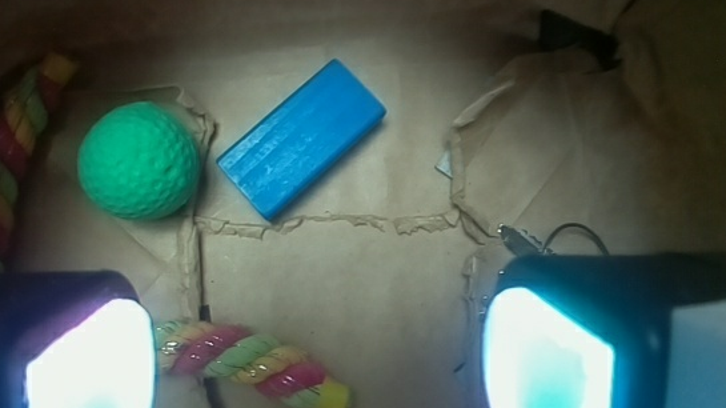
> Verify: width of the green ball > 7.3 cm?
no
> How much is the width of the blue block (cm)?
Probably around 3.0 cm.
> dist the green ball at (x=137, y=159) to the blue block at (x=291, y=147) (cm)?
Estimated: 5.5 cm.
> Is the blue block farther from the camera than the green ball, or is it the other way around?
Looks like the blue block.
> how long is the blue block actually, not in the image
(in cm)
Looks like 6.1 cm.
